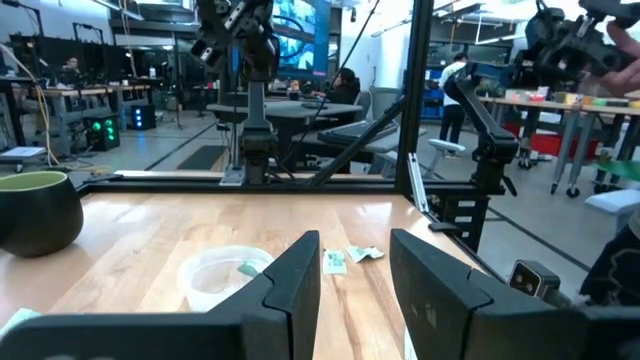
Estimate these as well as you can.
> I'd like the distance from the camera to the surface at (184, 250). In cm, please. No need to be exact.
49
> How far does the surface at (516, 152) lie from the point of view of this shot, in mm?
799
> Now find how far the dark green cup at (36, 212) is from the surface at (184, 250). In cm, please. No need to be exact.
19
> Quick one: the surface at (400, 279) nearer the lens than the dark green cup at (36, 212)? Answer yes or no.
Yes
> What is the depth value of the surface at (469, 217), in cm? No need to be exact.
83
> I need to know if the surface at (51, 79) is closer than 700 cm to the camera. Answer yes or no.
Yes
